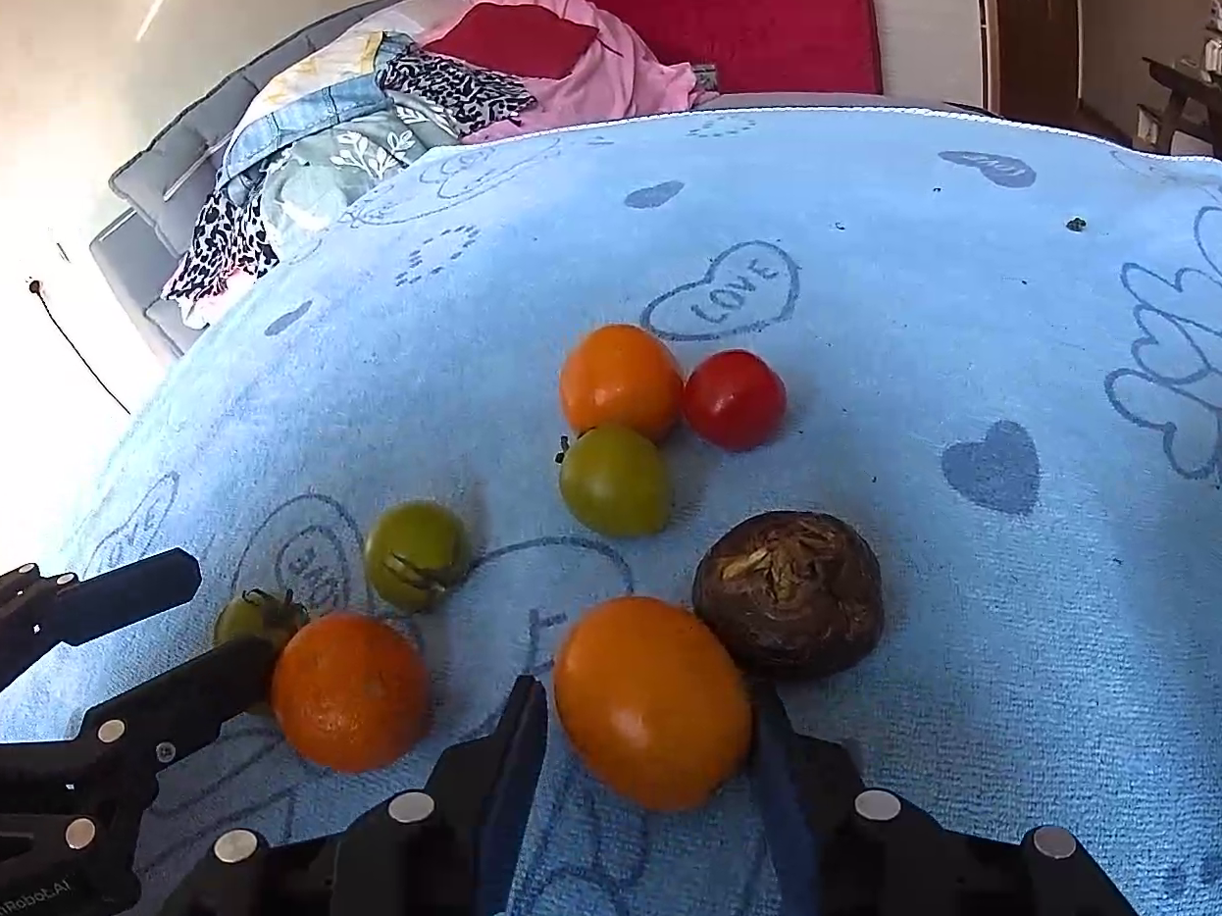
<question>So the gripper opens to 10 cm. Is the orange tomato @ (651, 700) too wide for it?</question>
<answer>no</answer>
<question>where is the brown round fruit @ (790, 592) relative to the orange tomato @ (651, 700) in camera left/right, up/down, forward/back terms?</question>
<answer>right 2.8 cm; up 1.7 cm; forward 1.7 cm</answer>
